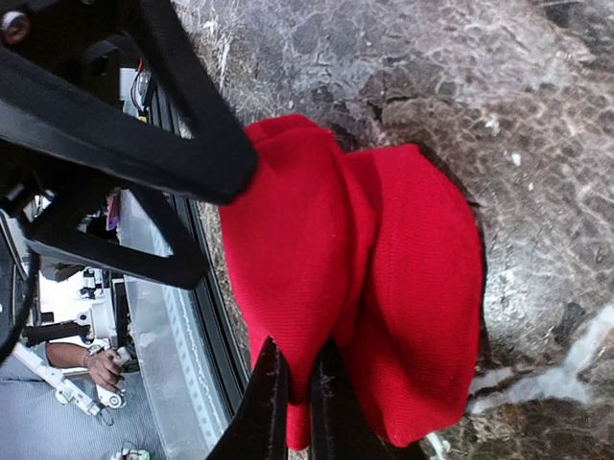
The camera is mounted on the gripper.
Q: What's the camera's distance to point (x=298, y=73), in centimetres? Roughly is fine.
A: Roughly 11 cm
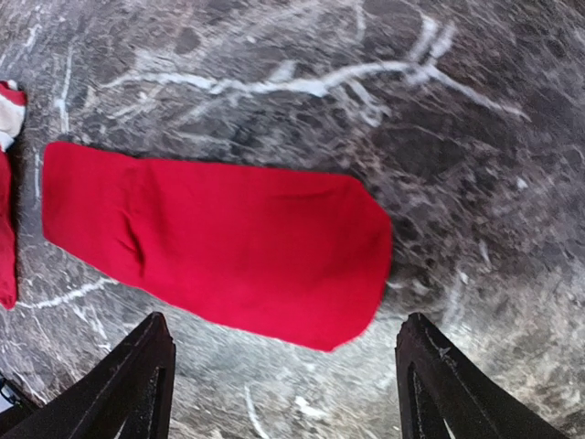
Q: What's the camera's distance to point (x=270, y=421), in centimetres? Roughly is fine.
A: Roughly 16 cm
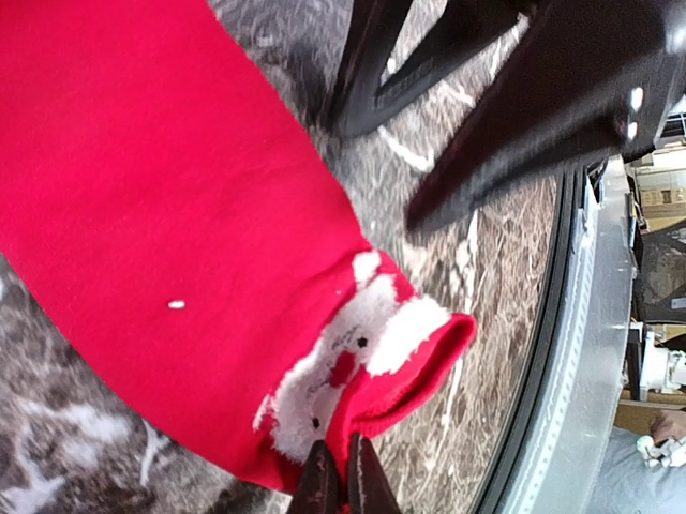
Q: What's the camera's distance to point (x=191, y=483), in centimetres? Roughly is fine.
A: Roughly 8 cm
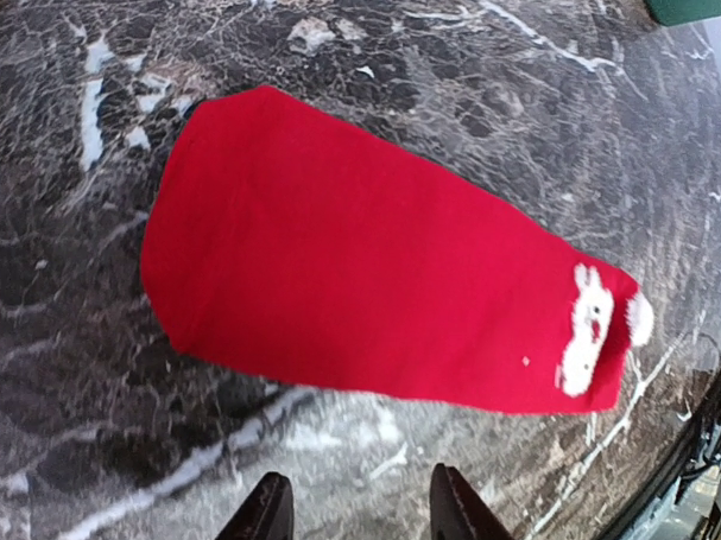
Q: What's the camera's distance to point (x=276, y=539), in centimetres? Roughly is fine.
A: Roughly 7 cm
